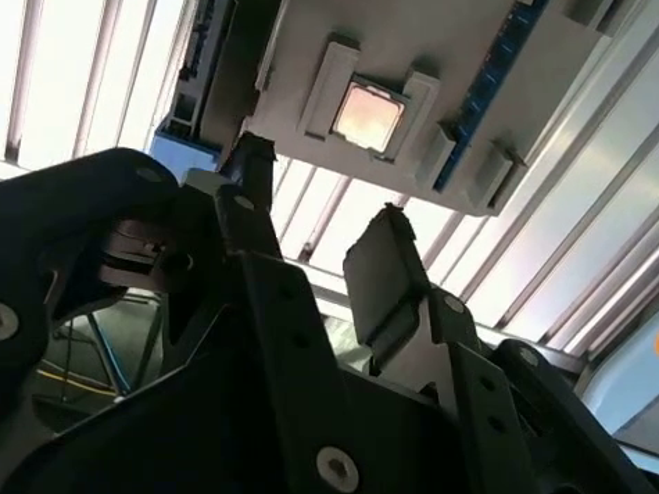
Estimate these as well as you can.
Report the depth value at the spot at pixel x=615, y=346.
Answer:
Around 16.9 inches
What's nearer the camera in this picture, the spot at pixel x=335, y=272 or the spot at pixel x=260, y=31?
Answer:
The spot at pixel x=260, y=31
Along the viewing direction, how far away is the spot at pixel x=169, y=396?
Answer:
Around 2.8 inches
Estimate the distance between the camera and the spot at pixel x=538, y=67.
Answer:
Around 12.1 inches
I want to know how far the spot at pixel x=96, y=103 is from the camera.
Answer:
Around 12.3 inches
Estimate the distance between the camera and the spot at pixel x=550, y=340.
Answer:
Around 17.1 inches
